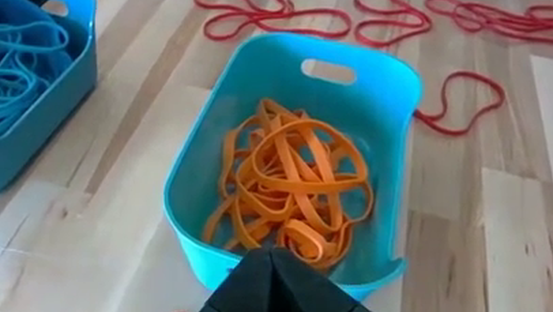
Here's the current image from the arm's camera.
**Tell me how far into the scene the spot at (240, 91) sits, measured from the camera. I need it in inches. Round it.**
About 10 inches.

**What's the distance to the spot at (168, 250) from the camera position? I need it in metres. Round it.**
Around 0.23 metres.

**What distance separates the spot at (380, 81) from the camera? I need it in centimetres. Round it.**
The depth is 27 centimetres.

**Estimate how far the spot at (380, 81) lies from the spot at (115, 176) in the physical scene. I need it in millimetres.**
Somewhere around 167 millimetres.

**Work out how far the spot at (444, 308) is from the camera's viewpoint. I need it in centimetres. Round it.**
Approximately 23 centimetres.

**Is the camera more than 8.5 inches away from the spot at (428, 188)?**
yes

